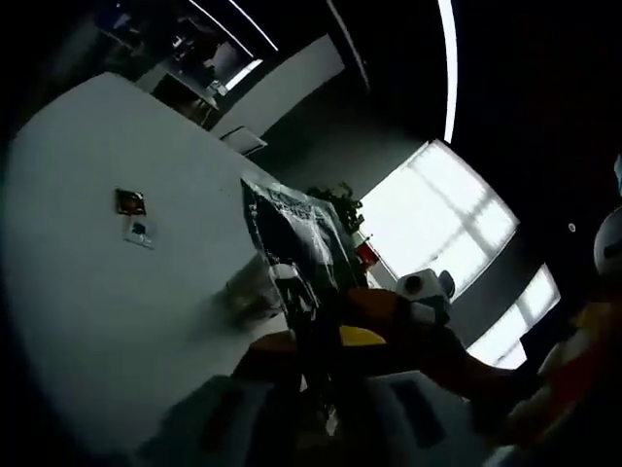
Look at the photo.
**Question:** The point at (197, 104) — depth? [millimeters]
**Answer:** 2627 millimeters

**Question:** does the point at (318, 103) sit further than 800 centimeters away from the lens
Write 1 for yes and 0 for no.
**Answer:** 0

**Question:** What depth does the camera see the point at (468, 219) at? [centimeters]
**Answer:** 205.6 centimeters

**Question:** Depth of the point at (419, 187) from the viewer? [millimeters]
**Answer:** 2438 millimeters

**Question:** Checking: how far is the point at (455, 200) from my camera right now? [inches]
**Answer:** 86.0 inches

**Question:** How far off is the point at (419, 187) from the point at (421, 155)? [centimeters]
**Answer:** 52.8 centimeters

